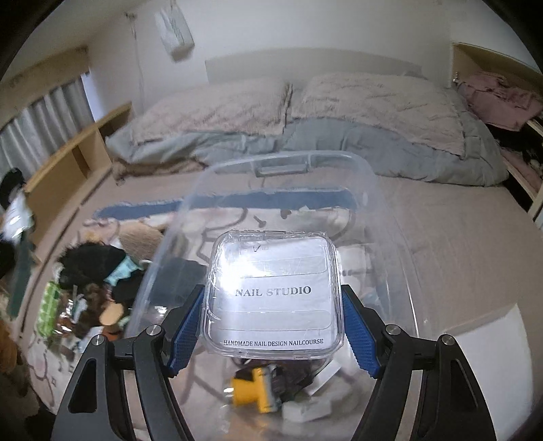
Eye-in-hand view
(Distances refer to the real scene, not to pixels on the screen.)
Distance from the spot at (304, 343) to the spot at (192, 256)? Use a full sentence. The actual distance between the spot at (192, 256) and the spot at (304, 343) is close to 40.3 centimetres.
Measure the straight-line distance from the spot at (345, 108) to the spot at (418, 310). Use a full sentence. Measured in 3D, the distance from the spot at (345, 108) to the spot at (418, 310) is 63.9 centimetres.
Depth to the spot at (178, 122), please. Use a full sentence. From where the picture was taken, the spot at (178, 122) is about 67.0 centimetres away.
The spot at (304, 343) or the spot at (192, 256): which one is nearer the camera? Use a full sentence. Comparing the spot at (304, 343) with the spot at (192, 256), the nearer to the camera is the spot at (304, 343).
